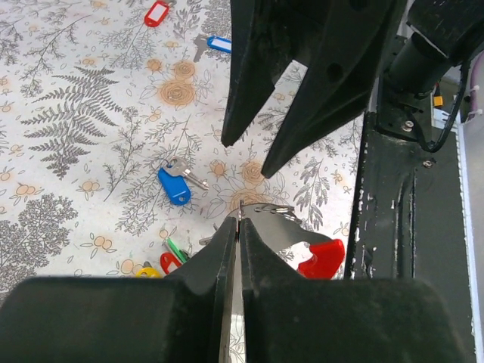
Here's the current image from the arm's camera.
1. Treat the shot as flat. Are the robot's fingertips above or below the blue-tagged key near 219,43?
In the shot, the robot's fingertips are below the blue-tagged key near 219,43.
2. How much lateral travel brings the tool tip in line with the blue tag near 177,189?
Maybe 2.5 in to the left.
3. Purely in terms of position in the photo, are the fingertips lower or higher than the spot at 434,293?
The fingertips are higher in the photo.
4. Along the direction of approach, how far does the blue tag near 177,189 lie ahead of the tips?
4.2 in ahead.
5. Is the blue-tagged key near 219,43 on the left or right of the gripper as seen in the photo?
The blue-tagged key near 219,43? left.
